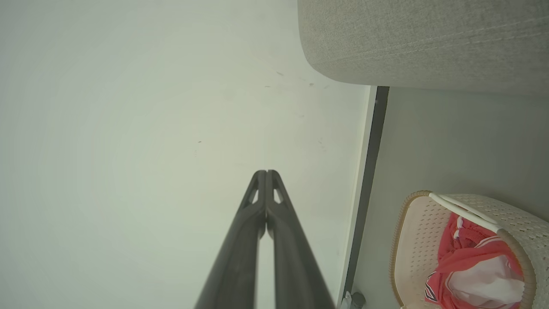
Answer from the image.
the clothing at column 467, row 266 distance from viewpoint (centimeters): 35.4
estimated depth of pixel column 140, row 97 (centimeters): 58.9
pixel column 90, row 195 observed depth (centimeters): 65.5
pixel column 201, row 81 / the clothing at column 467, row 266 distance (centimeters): 73.8
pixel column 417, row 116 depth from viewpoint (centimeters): 61.8
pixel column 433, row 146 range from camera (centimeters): 57.0
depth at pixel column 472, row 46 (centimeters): 13.5
